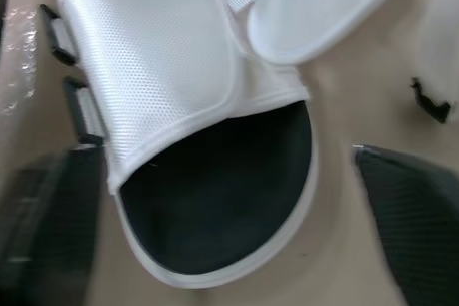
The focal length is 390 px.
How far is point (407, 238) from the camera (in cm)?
8.0
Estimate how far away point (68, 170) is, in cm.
7.7
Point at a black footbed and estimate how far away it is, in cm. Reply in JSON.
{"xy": [206, 202], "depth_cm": 15.7}
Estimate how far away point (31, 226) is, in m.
0.060
